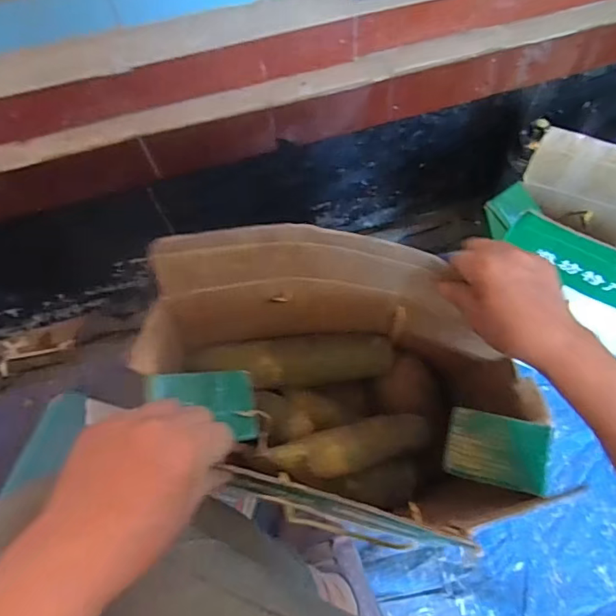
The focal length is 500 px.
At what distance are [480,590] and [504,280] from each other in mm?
523

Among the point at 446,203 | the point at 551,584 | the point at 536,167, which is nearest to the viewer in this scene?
the point at 536,167

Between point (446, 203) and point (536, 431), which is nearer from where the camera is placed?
point (536, 431)

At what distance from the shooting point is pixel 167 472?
0.969 ft

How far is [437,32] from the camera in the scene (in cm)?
56.2

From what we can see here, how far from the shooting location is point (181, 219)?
0.744m

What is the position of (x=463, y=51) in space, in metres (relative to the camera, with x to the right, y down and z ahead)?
(0.185, -0.306, 0.562)

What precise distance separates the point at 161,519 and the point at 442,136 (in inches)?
25.52

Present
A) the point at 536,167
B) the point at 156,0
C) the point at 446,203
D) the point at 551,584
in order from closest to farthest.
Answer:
the point at 156,0, the point at 536,167, the point at 551,584, the point at 446,203

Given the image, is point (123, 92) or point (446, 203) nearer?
point (123, 92)

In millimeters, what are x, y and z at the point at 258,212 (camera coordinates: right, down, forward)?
(-74, -151, 787)

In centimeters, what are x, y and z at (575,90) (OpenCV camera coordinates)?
(41.7, -34.0, 72.4)

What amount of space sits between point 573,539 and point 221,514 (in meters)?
0.553

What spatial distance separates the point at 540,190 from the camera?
65.4cm

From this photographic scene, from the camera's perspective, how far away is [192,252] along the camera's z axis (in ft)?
1.336

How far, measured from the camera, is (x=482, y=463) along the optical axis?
47.6 centimetres

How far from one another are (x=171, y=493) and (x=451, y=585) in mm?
554

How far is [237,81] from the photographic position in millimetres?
555

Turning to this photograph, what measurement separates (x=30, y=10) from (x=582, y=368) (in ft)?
1.896

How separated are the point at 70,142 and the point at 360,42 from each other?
0.335 meters

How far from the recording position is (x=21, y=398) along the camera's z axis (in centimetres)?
85.2

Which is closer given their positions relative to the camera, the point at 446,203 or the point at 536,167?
the point at 536,167

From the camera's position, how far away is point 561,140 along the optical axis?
56.9 cm
